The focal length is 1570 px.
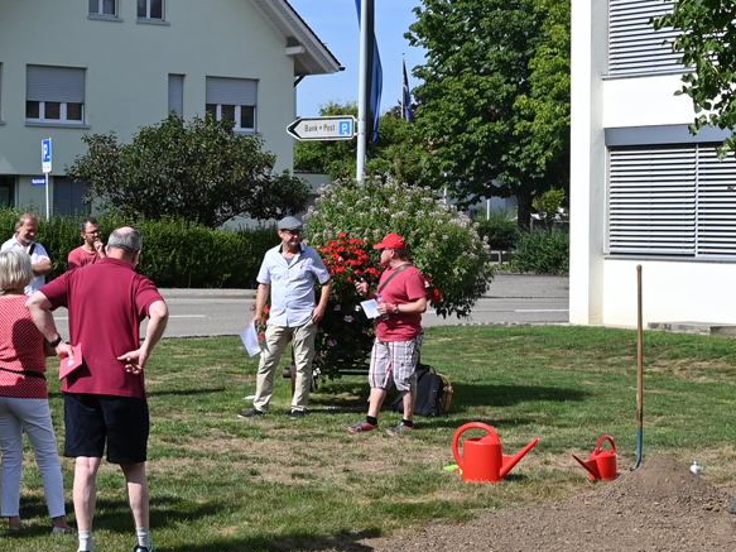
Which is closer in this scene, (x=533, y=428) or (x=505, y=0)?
(x=533, y=428)

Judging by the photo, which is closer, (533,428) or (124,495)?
(124,495)

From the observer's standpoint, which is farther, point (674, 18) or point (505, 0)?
point (505, 0)

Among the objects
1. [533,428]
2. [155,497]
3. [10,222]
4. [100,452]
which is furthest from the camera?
[10,222]

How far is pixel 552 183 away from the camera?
63959mm

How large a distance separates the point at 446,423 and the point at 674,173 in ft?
35.0

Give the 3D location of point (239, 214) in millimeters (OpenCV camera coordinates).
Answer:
(-3246, -1558, 39463)

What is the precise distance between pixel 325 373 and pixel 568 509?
545 cm

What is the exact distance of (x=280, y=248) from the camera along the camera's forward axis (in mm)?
14045

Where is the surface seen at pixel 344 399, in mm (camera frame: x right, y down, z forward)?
(-239, 1198, 15333)

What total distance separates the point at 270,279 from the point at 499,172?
50.7 m

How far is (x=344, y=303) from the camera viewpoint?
14.8 meters

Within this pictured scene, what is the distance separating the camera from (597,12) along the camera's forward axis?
24180 mm

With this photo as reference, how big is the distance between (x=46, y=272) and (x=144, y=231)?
24.6 metres

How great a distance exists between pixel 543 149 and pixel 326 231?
46.3 m

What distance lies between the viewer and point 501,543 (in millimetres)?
9040

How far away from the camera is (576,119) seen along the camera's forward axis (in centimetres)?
2460

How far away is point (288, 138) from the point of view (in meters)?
47.6

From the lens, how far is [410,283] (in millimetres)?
13065

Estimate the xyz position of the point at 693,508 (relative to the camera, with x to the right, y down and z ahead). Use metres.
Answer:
(2.04, 1.46, 10.19)

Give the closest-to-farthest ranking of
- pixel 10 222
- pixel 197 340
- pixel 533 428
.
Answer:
pixel 533 428 → pixel 197 340 → pixel 10 222

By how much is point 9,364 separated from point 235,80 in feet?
123

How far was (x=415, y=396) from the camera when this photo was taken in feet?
46.1
